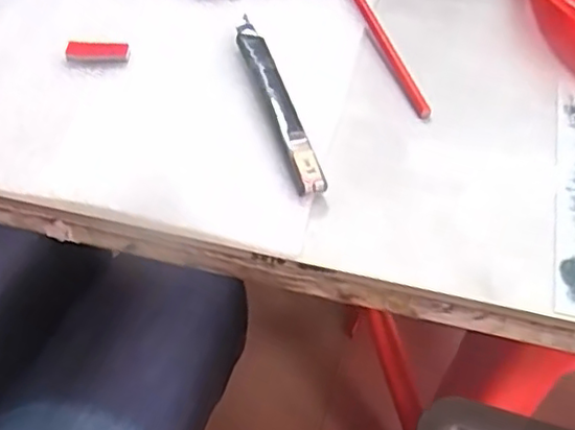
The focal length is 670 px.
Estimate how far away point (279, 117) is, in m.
0.360
